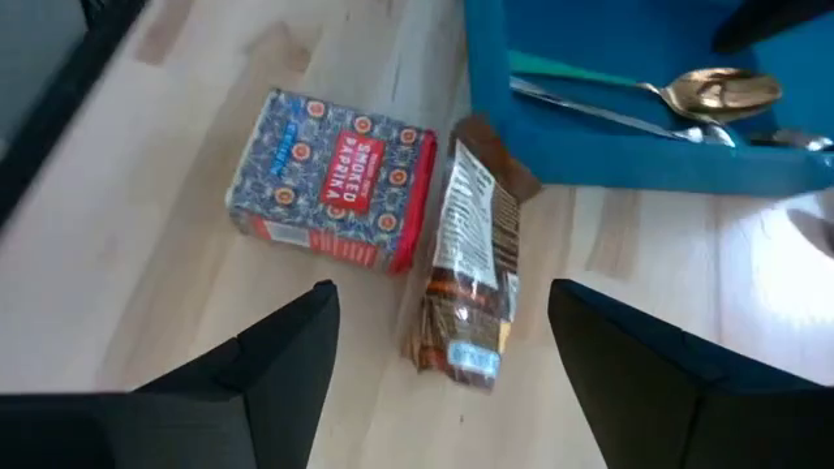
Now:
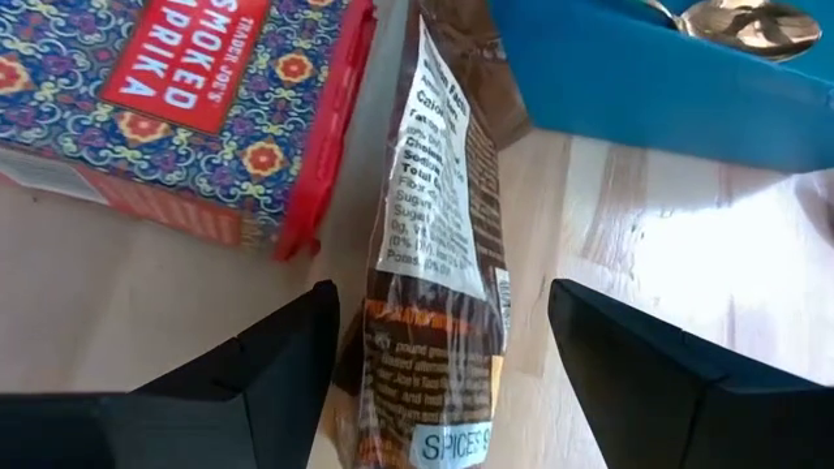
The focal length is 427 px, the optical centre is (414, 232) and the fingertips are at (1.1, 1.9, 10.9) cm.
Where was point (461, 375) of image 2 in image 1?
[479, 323]
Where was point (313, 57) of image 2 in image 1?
[407, 171]
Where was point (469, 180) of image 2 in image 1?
[493, 222]
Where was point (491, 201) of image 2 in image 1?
[511, 234]
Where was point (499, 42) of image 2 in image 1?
[506, 148]
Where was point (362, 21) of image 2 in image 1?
[430, 149]
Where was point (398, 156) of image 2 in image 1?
[443, 211]
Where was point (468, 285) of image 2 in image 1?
[485, 279]
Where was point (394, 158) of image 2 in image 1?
[441, 211]
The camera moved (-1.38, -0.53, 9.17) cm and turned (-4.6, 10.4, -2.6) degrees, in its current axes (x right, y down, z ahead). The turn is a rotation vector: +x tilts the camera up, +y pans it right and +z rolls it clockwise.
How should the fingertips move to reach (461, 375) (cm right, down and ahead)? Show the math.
Same point in image 1: (479, 323)
Lens distortion: small
Without the rotation = (479, 323) rotated by (4.6, -10.4, 2.6) degrees = (397, 288)
Shift in y = 288 - 375 = -87 px
Pixels from centre = 288 - 232 = 56 px
Depth = (focal length * move down - pixels from centre * move ahead) / shift = (427 * (-0.53) - 56 * 9.17) / (-87) = (-226.31 - 513.52) / (-87) = -739.83 / (-87) = 8.5 cm
Right of the camera = (x - centre x) * depth / focal length = (461 - 414) * 8.5 / 427 = 0.9 cm
Down from the camera = (y - centre y) * depth / focal length = (375 - 232) * 8.5 / 427 = 2.8 cm
From the fingertips = (right, down, depth) - fingertips = (0.9, 2.8, 8.5) - (1.1, 1.9, 10.9) = (-0.2, 0.9, -2.4) cm
Is that point where the fingertips would close? maybe
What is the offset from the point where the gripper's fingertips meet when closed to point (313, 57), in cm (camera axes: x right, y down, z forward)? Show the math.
Same point in image 1: (407, 171)
Lens distortion: small
Without the rotation = (407, 171) rotated by (4.6, -10.4, 2.6) degrees = (331, 132)
Shift in y = 132 - 57 = 75 px
Pixels from centre = 132 - 232 = -100 px
Depth = (focal length * move down - pixels from centre * move ahead) / shift = (427 * (-0.53) - (-100) * 9.17) / 75 = (-226.31 - (-917)) / 75 = 690.69 / 75 = 9.2 cm
Right of the camera = (x - centre x) * depth / focal length = (313 - 414) * 9.2 / 427 = -2.2 cm
Down from the camera = (y - centre y) * depth / focal length = (57 - 232) * 9.2 / 427 = -3.8 cm
From the fingertips = (right, down, depth) - fingertips = (-2.2, -3.8, 9.2) - (1.1, 1.9, 10.9) = (-3.3, -5.7, -1.7) cm
Is that point where the fingertips would close? no
